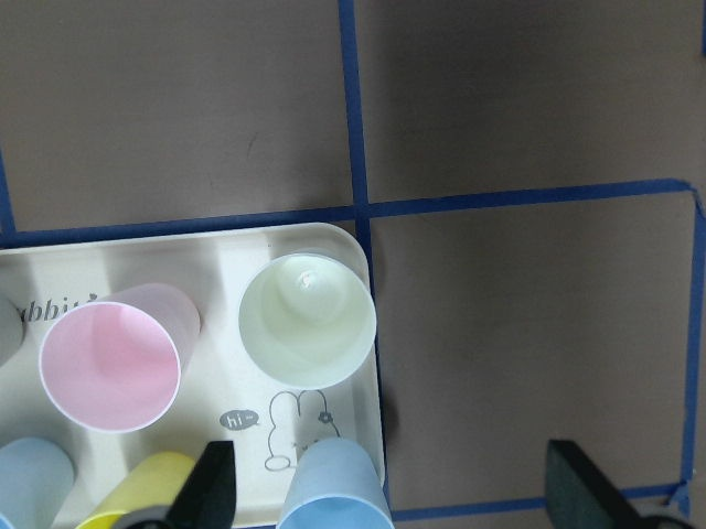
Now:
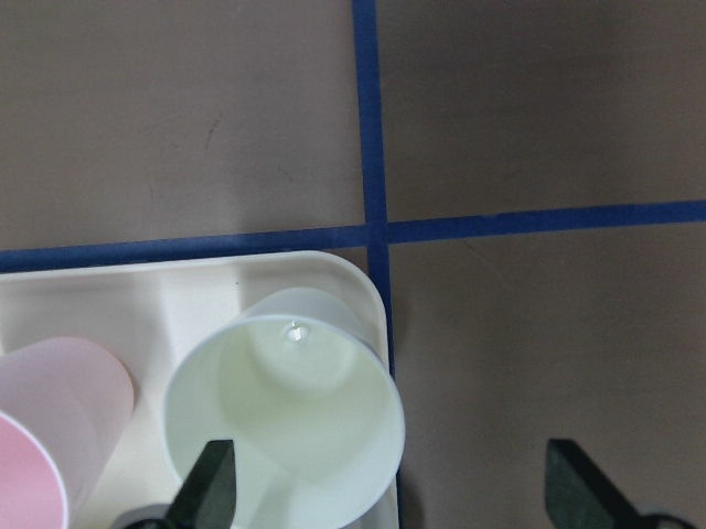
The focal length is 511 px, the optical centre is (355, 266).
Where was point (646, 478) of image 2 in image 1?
[552, 381]
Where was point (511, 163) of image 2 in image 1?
[450, 163]
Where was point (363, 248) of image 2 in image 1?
[353, 221]
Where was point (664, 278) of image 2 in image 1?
[557, 239]
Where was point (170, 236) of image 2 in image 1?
[223, 214]
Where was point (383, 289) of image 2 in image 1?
[366, 248]
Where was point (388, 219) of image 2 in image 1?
[369, 201]
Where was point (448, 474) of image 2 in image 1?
[413, 378]
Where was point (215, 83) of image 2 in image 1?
[254, 112]
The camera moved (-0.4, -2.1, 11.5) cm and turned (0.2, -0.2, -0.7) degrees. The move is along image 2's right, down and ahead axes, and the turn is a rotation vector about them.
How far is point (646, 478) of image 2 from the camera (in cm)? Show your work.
Same point in image 1: (552, 381)
Lens distortion: small
With the camera's turn undone = (552, 381) rotated by (-0.2, 0.2, 0.7) degrees = (553, 385)
Parallax in x = 553 - 646 = -93 px
Pixels from centre = 553 - 355 = 198 px
Depth = (focal length * move right - pixels from centre * move ahead) / parallax = (511 * (-0.4) - 198 * 11.5) / (-93) = (-204.4 - 2277) / (-93) = -2481.4 / (-93) = 26.7 cm
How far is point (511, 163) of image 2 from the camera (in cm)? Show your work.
Same point in image 1: (450, 163)
Lens distortion: small
With the camera's turn undone = (450, 163) rotated by (-0.2, 0.2, 0.7) degrees = (453, 166)
Parallax in x = 453 - 511 = -58 px
Pixels from centre = 453 - 355 = 98 px
Depth = (focal length * move right - pixels from centre * move ahead) / parallax = (511 * (-0.4) - 98 * 11.5) / (-58) = (-204.4 - 1127) / (-58) = -1331.4 / (-58) = 23.0 cm
